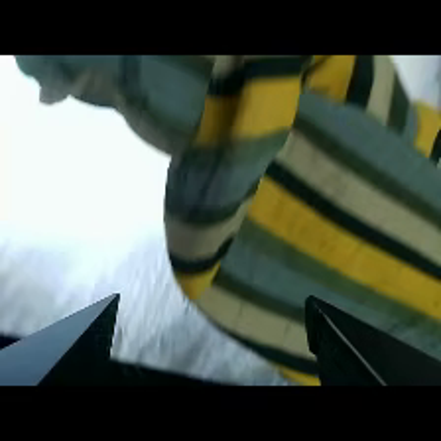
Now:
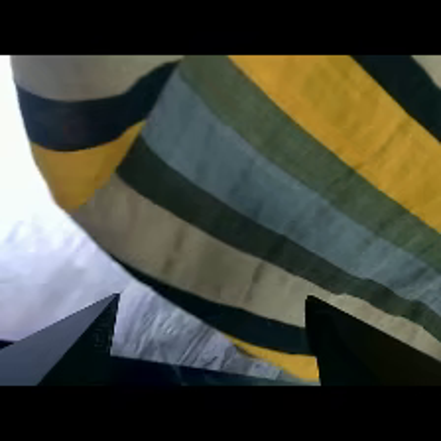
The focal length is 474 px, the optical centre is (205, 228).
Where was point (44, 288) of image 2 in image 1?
[166, 342]
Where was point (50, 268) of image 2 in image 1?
[170, 331]
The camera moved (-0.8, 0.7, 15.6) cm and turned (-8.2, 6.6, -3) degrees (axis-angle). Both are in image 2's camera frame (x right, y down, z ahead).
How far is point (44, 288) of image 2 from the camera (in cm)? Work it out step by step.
Match in image 1: (166, 342)
Lens distortion: small
With the camera's turn undone = (166, 342) rotated by (8.2, -6.6, 3) degrees = (108, 270)
Disparity in x = 108 - 44 = 64 px
Pixels from centre = 108 - 205 = -97 px
Depth = (focal length · move right - pixels from centre · move ahead) / disparity = (474 · (-0.8) - (-97) · 15.6) / 64 = (-379.2 - (-1513.2)) / 64 = 1134 / 64 = 17.7 cm
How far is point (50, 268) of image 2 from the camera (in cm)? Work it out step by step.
Match in image 1: (170, 331)
Lens distortion: small
With the camera's turn undone = (170, 331) rotated by (8.2, -6.6, 3) degrees = (112, 259)
Disparity in x = 112 - 50 = 62 px
Pixels from centre = 112 - 205 = -93 px
Depth = (focal length · move right - pixels from centre · move ahead) / disparity = (474 · (-0.8) - (-93) · 15.6) / 62 = (-379.2 - (-1450.8)) / 62 = 1071.6 / 62 = 17.3 cm
